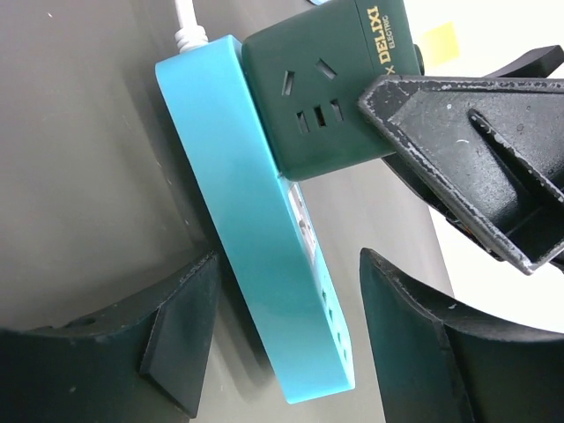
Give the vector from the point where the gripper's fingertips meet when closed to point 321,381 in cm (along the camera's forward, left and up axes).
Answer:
(0.1, -1.4, -5.5)

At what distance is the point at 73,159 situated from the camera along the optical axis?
10.8cm

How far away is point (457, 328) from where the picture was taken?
65 millimetres

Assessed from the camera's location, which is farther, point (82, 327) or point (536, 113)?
point (536, 113)

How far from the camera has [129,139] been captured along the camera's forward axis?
4.93 inches

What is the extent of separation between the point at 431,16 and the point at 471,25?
57 millimetres

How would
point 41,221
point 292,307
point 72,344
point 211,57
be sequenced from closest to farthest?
point 72,344, point 41,221, point 211,57, point 292,307

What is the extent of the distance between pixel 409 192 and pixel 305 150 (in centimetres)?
38.7

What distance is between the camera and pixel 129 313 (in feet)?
0.265

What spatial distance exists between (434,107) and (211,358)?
12.3cm

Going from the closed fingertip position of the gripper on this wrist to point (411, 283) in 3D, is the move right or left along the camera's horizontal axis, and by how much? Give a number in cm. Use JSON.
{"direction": "right", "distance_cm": 3.6}

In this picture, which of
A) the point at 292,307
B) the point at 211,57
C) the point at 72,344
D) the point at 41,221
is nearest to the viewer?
the point at 72,344

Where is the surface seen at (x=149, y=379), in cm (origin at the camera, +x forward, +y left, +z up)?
(7.8, 3.1, -3.8)

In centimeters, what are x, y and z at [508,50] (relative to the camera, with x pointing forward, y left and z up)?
(47.1, -30.7, 22.4)

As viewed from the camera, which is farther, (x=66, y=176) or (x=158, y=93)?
(x=158, y=93)

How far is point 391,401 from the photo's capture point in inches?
3.95

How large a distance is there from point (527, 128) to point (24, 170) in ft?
0.492

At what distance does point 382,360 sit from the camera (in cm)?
11.1

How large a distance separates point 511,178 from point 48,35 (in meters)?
0.155

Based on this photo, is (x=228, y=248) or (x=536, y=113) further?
(x=228, y=248)

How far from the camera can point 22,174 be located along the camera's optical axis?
96 mm

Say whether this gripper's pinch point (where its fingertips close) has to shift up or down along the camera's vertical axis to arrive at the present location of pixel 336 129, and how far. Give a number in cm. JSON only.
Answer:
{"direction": "up", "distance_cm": 4.7}

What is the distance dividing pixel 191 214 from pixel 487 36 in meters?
0.519

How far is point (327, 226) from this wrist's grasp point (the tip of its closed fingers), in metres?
0.100

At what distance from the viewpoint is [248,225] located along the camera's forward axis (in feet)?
0.440

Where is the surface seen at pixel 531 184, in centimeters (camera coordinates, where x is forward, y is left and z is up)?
(11.1, -8.0, 0.9)

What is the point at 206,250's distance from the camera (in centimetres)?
14.8
